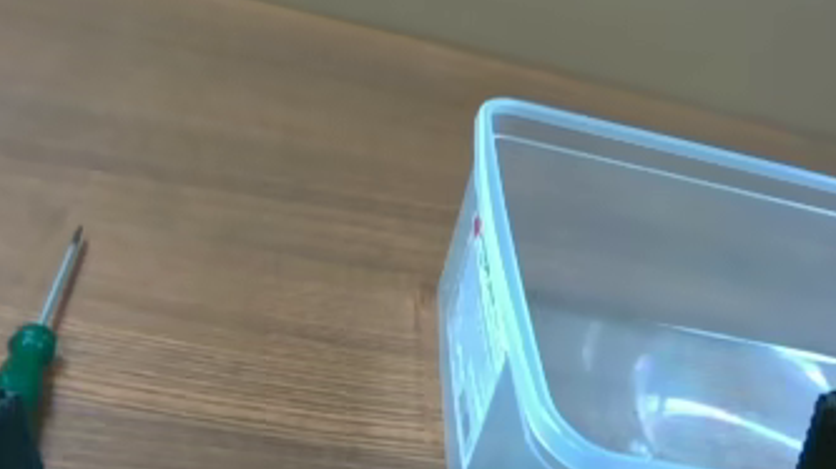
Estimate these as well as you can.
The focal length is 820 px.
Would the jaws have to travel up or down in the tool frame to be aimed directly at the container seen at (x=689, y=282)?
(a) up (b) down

(b)

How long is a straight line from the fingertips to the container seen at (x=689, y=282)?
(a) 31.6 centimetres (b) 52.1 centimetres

(a)

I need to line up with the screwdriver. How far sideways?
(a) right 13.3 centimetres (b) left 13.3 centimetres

(b)

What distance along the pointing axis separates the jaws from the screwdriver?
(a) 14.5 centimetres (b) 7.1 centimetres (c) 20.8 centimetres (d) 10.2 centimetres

(a)

